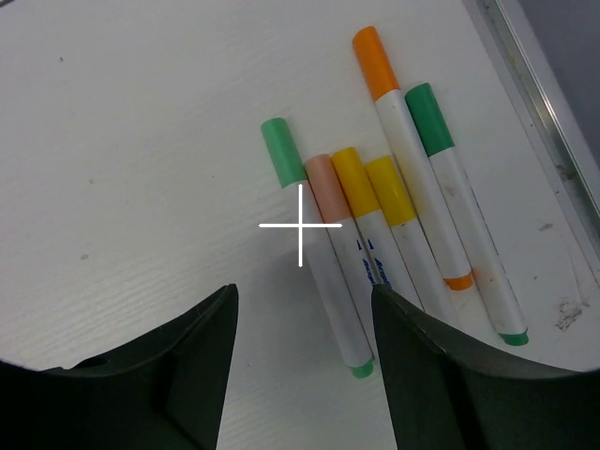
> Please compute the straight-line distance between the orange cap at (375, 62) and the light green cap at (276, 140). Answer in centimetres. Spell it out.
Five centimetres.
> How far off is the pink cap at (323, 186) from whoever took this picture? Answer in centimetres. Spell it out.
Sixteen centimetres.
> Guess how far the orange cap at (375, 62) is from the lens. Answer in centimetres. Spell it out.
Sixteen centimetres.
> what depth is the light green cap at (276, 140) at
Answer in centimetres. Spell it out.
Sixteen centimetres.
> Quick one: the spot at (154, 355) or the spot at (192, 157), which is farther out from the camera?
The spot at (192, 157).
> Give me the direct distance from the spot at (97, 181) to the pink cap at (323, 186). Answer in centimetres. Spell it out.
Eleven centimetres.
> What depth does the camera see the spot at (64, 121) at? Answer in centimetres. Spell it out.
Eighteen centimetres.
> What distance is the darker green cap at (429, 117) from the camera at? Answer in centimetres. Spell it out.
Sixteen centimetres.
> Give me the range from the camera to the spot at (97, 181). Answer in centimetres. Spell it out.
Eighteen centimetres.
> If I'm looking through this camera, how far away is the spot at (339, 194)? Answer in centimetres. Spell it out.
Sixteen centimetres.
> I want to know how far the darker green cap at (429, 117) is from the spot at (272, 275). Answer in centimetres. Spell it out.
Ten centimetres.
